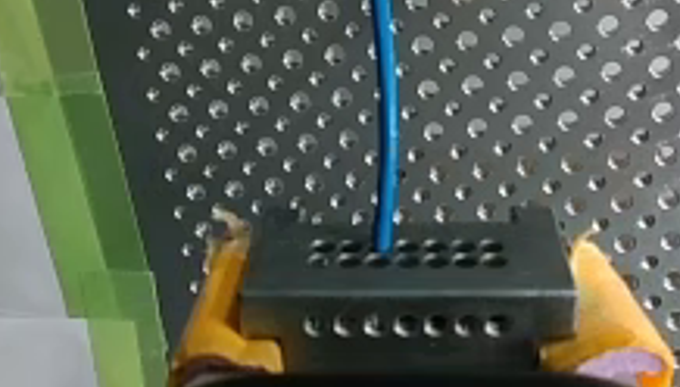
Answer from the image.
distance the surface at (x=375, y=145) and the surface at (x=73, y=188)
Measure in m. 0.155 meters.
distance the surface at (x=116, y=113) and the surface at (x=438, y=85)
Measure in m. 0.155 meters.
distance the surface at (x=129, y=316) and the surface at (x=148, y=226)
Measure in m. 0.053 meters.
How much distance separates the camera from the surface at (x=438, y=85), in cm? 41.9 centimeters.
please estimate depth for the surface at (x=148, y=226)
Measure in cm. 47.3 centimeters.
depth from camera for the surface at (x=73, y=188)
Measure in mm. 474 millimeters.
